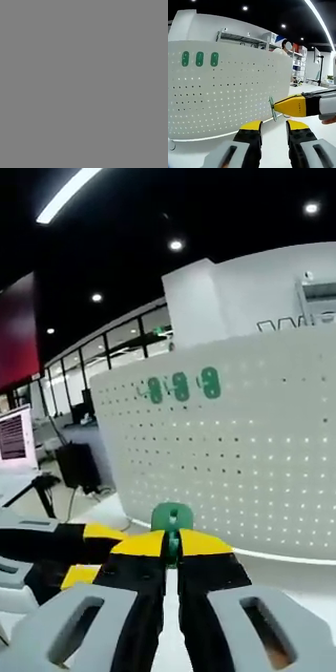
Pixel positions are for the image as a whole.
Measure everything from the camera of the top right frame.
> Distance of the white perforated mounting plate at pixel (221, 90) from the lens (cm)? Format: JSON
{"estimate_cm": 29.8}
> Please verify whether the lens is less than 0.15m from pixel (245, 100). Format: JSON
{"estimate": false}
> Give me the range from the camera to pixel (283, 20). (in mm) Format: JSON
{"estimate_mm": 2542}
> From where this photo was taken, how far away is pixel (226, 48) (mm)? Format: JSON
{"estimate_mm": 271}
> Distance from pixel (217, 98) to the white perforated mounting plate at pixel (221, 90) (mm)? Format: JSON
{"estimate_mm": 32}
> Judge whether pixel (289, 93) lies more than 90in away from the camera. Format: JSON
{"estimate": false}
